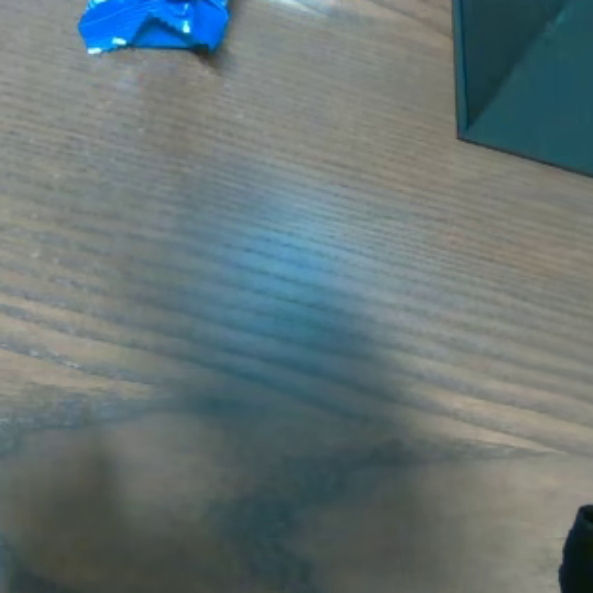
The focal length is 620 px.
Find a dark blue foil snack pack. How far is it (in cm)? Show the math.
Location: (152, 8)
Endpoints: (85, 12), (226, 12)
Size in the image = 226 - 85 = 141 px
True size ≈ 5.2 cm
Distance = focal length × true size / size in the image = 620 × 5.2 / 141 = 22.9 cm
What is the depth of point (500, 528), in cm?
18.9
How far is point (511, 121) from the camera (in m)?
0.24
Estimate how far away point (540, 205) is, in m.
0.25
